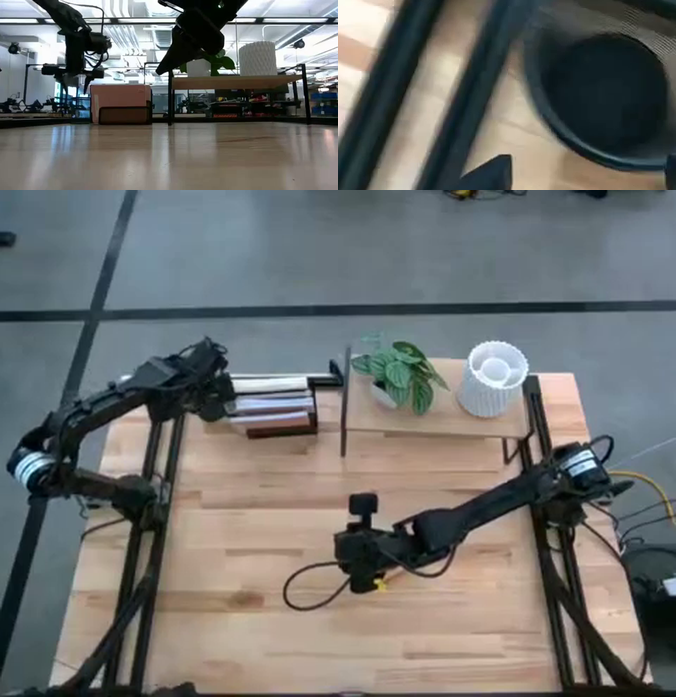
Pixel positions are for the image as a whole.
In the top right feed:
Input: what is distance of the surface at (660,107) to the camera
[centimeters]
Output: The surface at (660,107) lies at roughly 20.1cm from the camera.
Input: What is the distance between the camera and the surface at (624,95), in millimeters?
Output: The camera sees the surface at (624,95) at a depth of 206mm.
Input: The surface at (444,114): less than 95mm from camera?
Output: no
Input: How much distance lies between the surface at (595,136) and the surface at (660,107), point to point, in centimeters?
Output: Between the surface at (595,136) and the surface at (660,107), the distance is 4.6cm.
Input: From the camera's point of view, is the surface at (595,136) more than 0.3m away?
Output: no
